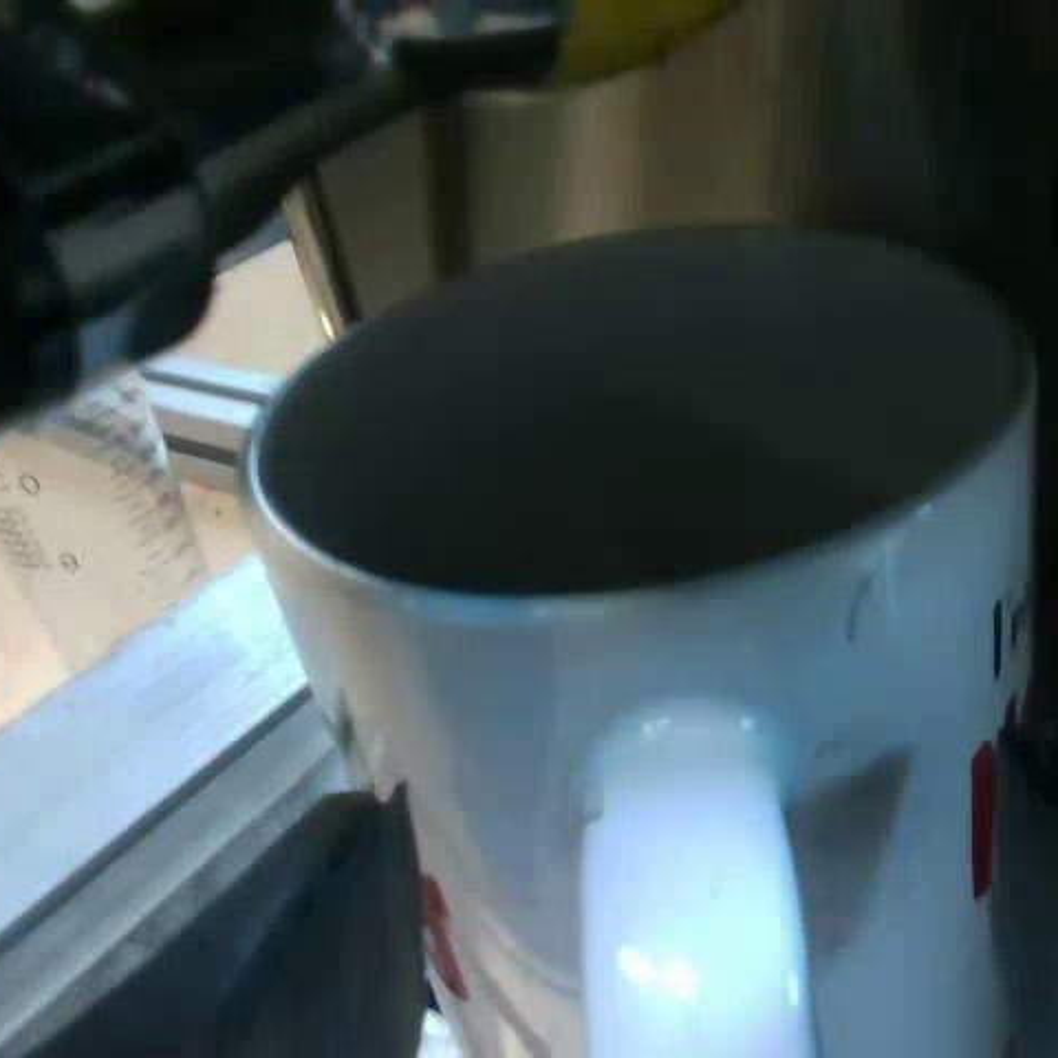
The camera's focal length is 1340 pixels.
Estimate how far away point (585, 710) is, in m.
0.110
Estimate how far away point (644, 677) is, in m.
0.108
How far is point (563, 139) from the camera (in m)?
0.177
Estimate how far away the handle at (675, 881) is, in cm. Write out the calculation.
Actual span ≈ 1.6 cm
Endpoints: (581, 886), (793, 876)
Span in the image = √((793 − 581)² + (886 − 876)²) = 212 px
Depth = focal length × actual span / span in the image = 1340 × 1.6 / 212 = 10.1 cm
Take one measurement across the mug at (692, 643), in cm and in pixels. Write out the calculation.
Actual span ≈ 7.1 cm
Endpoints: (298, 643), (1028, 643)
Span in the image = 1028 − 298 = 730 px
